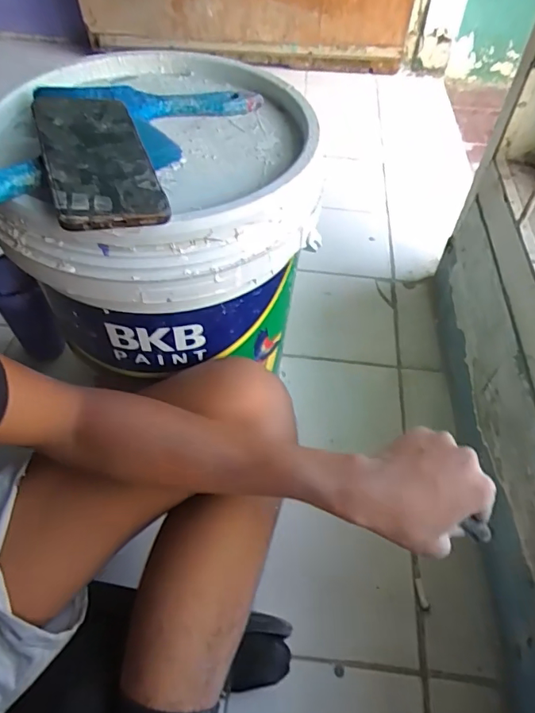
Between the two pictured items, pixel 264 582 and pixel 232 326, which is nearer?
pixel 232 326

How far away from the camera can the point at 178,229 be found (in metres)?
0.34

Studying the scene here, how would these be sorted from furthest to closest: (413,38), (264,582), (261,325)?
(413,38) → (264,582) → (261,325)

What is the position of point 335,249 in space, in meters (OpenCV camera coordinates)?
(0.127, -0.200, 0.909)

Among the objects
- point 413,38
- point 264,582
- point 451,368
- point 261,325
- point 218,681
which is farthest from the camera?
point 413,38

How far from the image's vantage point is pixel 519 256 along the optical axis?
1.832 feet

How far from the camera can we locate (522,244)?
561 millimetres

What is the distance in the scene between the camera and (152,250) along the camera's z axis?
35.5 cm

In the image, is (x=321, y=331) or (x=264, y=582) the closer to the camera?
(x=264, y=582)

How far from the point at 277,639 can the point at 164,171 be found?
1.416 feet

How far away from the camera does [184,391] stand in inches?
17.05

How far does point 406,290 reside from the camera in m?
0.85

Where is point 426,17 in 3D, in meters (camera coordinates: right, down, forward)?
(0.419, -0.893, 1.279)

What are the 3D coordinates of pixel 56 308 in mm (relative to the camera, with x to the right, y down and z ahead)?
(-196, -45, 452)

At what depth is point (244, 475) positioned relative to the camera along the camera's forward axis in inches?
14.62

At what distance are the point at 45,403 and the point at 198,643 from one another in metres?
0.22

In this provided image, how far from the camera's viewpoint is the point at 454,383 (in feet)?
2.39

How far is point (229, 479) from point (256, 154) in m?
0.28

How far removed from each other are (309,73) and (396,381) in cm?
106.3

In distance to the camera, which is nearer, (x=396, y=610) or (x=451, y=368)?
(x=396, y=610)

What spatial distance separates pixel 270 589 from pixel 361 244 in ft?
2.06

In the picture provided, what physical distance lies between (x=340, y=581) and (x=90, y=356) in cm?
37.9

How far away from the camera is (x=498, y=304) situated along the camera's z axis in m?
0.60
